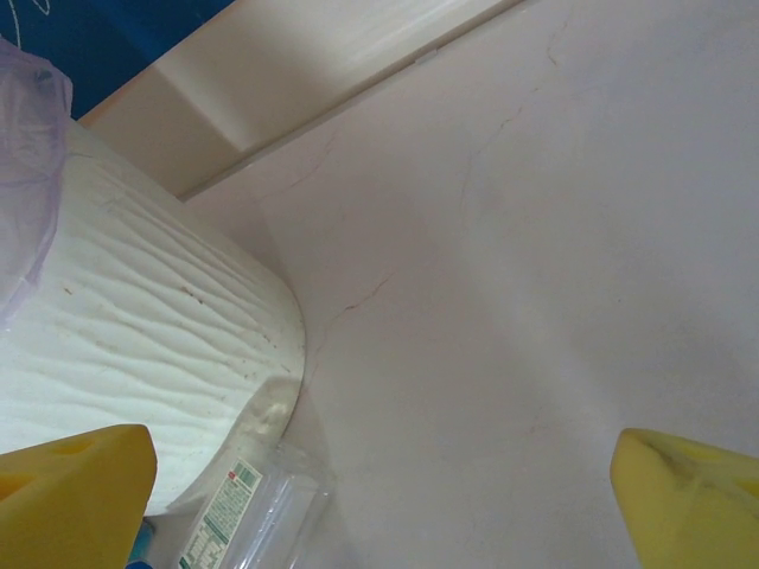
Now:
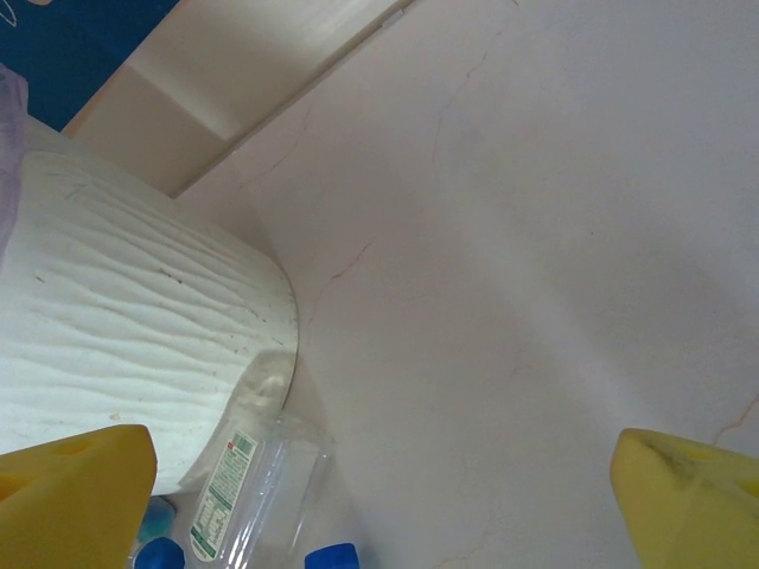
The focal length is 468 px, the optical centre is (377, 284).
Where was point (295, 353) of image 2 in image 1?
[301, 381]
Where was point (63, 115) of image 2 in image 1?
[78, 109]
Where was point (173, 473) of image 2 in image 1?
[165, 497]
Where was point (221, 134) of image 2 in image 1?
[237, 145]
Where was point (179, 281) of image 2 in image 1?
[200, 301]
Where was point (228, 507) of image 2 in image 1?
[224, 541]
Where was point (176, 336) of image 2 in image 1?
[190, 357]
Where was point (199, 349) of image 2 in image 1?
[211, 372]
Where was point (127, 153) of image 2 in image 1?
[139, 152]
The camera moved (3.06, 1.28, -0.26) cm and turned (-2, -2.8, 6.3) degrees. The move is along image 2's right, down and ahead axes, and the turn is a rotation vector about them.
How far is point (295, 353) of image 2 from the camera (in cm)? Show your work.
Same point in image 1: (301, 381)
Lens distortion: small
With the camera's turn undone = (301, 381) rotated by (2, 2.8, -6.3) degrees = (335, 370)
Parallax in x = 335 − 295 = 40 px
Pixels from centre = 335 − 377 = -42 px
Depth = (focal length × move right − pixels from centre × move ahead) / parallax = (468 × 3.06 − (-42) × (-0.26)) / 40 = (1432.08 − 10.92) / 40 = 1421.16 / 40 = 35.5 cm
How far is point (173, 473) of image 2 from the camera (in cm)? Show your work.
Same point in image 1: (165, 497)
Lens distortion: small
With the camera's turn undone = (165, 497) rotated by (2, 2.8, -6.3) degrees = (218, 494)
Parallax in x = 218 − 173 = 45 px
Pixels from centre = 218 − 377 = -159 px
Depth = (focal length × move right − pixels from centre × move ahead) / parallax = (468 × 3.06 − (-159) × (-0.26)) / 45 = (1432.08 − 41.34) / 45 = 1390.74 / 45 = 30.9 cm
